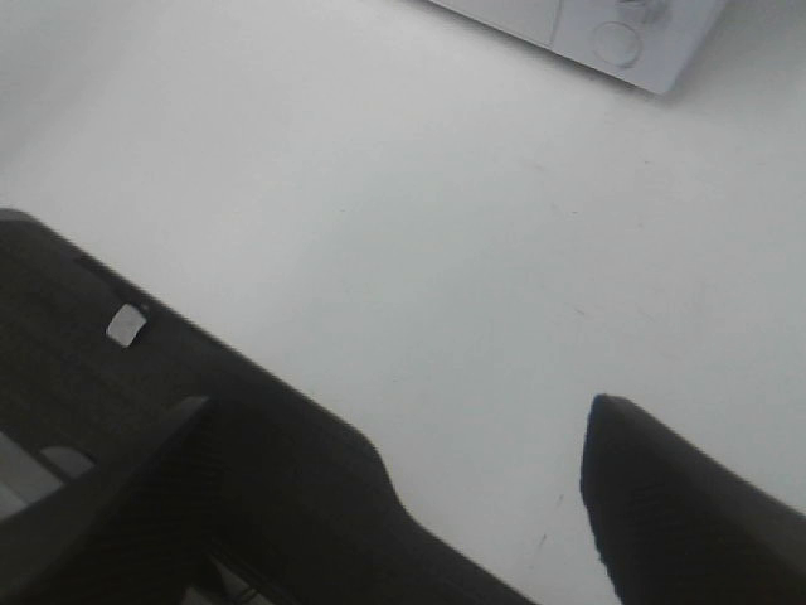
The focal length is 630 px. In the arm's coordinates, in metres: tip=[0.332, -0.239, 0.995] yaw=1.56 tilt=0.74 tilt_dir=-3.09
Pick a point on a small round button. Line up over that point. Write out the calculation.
Small round button: at (617, 43)
Spot straight below the gripper: (417, 496)
Offset right in the picture ≈ 0.146 m
Offset up in the picture ≈ 0.301 m
Picture right, in the arm's axes = (cos(yaw), sin(yaw)) = (cos(1.56), sin(1.56)) = (0.011, 1.000)
Picture up, in the arm's axes = (-sin(yaw), cos(yaw)) = (-1.000, 0.011)
Move = offset right × picture right + offset up × picture up = 0.146 × (0.011, 1.000) + 0.301 × (-1.000, 0.011) = (-0.299, 0.149) m
Target = tip + move = (0.332, -0.239) + (-0.299, 0.149) = (0.033, -0.090) m
Length of the move = √((-0.299)² + 0.149²) = 0.334 m
Lined up already (within 0.02 m)? 0.334 ≥ 0.02, so no
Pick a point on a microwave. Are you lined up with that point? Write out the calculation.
Microwave: at (642, 43)
Spot straight below the gripper: (417, 496)
Offset right in the picture ≈ 0.160 m
Offset up in the picture ≈ 0.292 m
Picture right, in the arm's axes = (cos(yaw), sin(yaw)) = (cos(1.56), sin(1.56)) = (0.011, 1.000)
Picture up, in the arm's axes = (-sin(yaw), cos(yaw)) = (-1.000, 0.011)
Move = offset right × picture right + offset up × picture up = 0.160 × (0.011, 1.000) + 0.292 × (-1.000, 0.011) = (-0.290, 0.163) m
Target = tip + move = (0.332, -0.239) + (-0.290, 0.163) = (0.042, -0.076) m
Length of the move = √((-0.290)² + 0.163²) = 0.333 m
Lined up (within 0.02 m)? 0.333 ≥ 0.02, so no
